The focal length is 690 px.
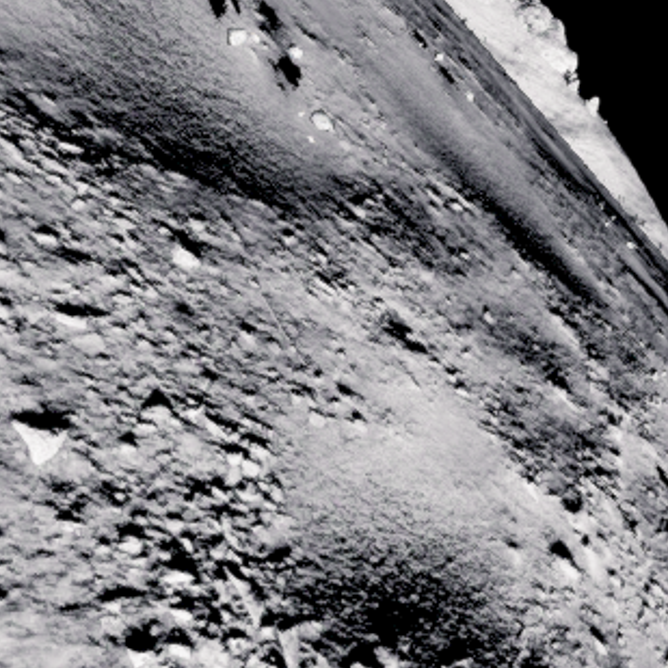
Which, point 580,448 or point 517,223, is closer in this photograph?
point 580,448

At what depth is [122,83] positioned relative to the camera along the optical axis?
153cm

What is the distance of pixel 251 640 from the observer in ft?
3.37

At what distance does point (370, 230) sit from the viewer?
6.43 feet

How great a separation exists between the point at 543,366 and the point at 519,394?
28 centimetres

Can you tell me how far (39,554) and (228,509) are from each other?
12.3 inches

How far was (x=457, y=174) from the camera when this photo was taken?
270 cm

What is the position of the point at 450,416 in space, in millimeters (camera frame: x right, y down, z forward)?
(298, 209, 1737)

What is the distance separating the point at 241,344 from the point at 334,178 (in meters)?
0.79

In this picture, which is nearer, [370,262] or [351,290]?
[351,290]

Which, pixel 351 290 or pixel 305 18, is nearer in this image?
pixel 351 290

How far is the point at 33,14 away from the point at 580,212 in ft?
12.0

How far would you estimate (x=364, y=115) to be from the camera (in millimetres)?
2353

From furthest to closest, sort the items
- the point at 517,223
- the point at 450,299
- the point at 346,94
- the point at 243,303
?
the point at 517,223
the point at 346,94
the point at 450,299
the point at 243,303

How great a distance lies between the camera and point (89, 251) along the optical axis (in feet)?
3.98

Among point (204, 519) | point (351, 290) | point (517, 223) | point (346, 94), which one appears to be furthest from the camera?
point (517, 223)

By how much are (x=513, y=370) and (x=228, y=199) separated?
105 cm

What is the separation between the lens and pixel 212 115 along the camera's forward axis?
171 centimetres

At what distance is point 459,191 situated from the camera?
2.60 meters

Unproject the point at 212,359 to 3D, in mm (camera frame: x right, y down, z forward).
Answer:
(-221, 49, 1276)

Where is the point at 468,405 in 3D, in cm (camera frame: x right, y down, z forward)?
(36, 19, 182)

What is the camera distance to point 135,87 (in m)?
1.55

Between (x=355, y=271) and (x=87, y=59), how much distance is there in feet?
2.54
